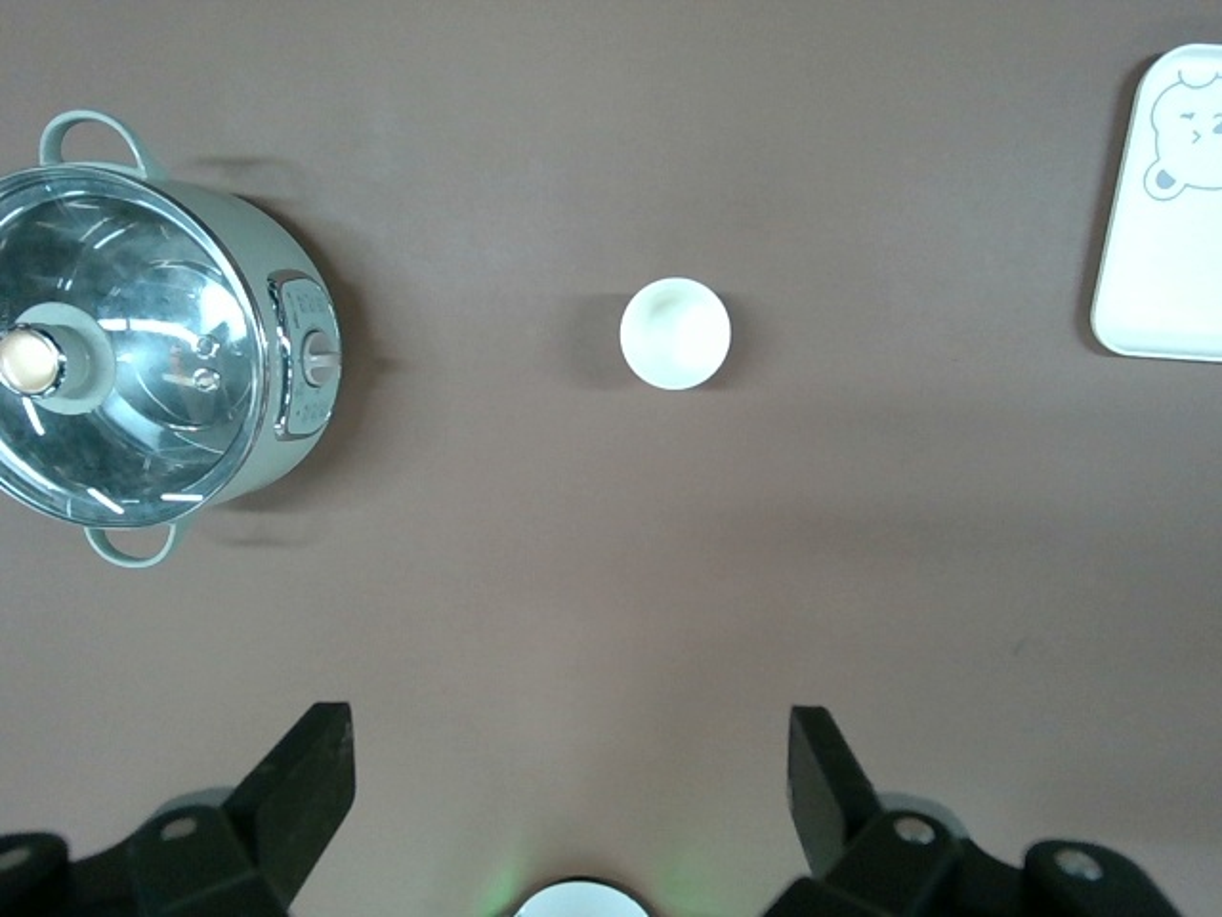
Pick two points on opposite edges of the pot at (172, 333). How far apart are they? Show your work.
Actual size ≈ 26.2 cm
Opposite edges: (29, 505), (234, 196)
Size in the image = √((234 − 29)² + (505 − 196)²) = 371 px
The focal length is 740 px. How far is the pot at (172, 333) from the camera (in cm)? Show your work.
Distance from the camera = focal length × actual size / size in the image = 740 × 26.2 / 371 = 52.3 cm
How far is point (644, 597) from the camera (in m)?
0.648
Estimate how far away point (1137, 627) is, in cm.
63.0
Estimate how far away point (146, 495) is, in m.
0.536
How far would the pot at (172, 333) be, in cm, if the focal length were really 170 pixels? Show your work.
Distance from the camera = focal length × actual size / size in the image = 170 × 26.2 / 371 = 12.0 cm
